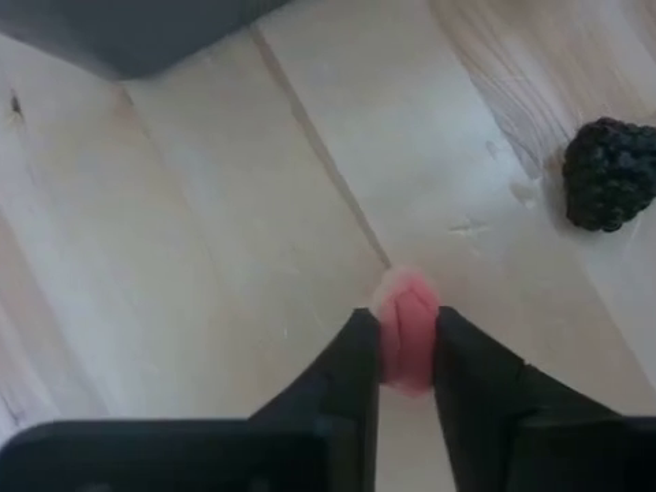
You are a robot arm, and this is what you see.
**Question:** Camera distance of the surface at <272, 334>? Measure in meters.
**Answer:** 0.124 m

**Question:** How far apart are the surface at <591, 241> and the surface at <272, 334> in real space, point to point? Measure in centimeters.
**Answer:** 8.8 cm

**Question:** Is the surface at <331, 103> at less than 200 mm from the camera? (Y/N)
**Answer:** Y

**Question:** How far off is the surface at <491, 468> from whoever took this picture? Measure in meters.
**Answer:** 0.064 m

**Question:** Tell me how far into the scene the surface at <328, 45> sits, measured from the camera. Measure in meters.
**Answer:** 0.124 m

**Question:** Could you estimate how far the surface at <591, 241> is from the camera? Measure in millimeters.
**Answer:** 110 mm

